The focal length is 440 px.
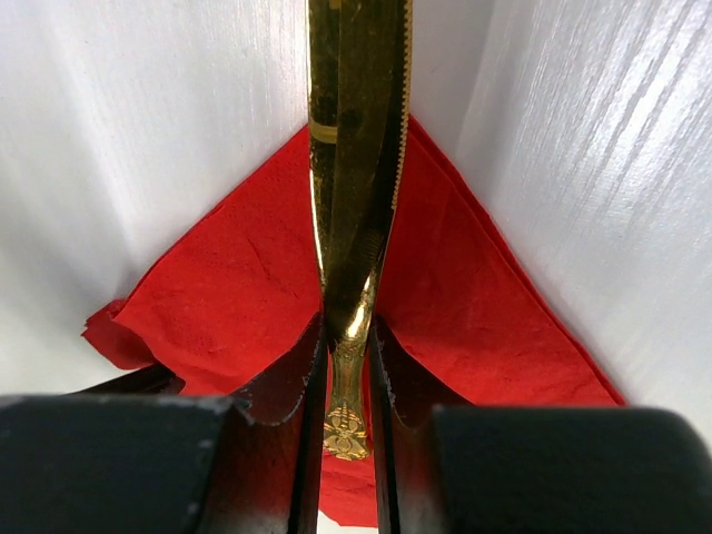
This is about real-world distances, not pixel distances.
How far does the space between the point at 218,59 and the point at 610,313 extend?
0.12 m

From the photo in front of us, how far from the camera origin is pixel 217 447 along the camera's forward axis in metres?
0.03

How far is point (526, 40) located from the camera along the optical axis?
0.09m

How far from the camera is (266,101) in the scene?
110 mm

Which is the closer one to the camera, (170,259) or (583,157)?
(583,157)

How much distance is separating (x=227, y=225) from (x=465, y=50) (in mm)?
89

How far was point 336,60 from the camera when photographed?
0.08 meters

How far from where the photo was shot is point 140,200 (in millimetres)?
148

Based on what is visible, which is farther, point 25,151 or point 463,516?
point 25,151

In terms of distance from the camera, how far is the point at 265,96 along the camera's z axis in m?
0.11

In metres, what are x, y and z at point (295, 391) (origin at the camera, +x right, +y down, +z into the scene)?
(-0.011, 0.023, 0.080)

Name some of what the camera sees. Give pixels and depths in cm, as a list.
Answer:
- utensils [347, 223]: 10.6 cm

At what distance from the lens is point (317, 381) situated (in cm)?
8.7

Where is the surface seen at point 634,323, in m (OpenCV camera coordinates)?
(0.077, 0.016, 0.120)

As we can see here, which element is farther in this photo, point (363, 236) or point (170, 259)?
point (170, 259)

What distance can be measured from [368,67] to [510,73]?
0.03m

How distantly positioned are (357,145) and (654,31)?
0.192ft

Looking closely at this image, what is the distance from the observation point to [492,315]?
0.435ft
